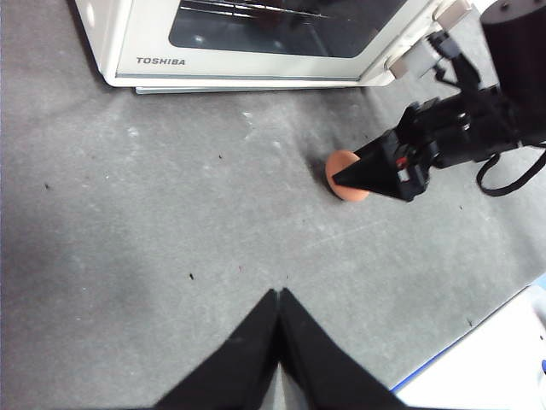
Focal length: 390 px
<question>If the robot moves its gripper to the right, does the gripper move away from the egg located at <334, 164>?</question>
<answer>no</answer>
<question>Does moving the gripper forward 70 cm result in the fingertips passing the egg located at <334, 164>?</question>
<answer>yes</answer>
